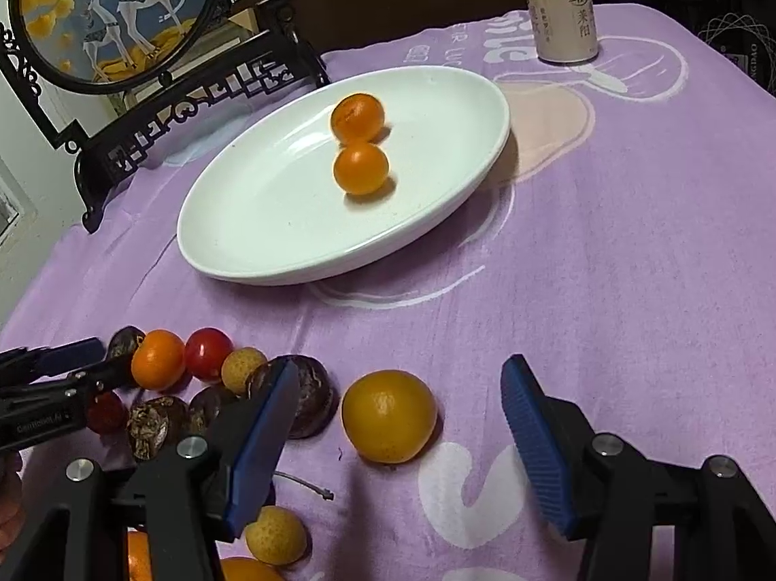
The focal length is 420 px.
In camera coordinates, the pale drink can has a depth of 31.6 centimeters.
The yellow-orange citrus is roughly 3.6 centimeters across.
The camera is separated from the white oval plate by 29.7 centimeters.
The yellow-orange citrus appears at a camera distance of 14.2 centimeters.
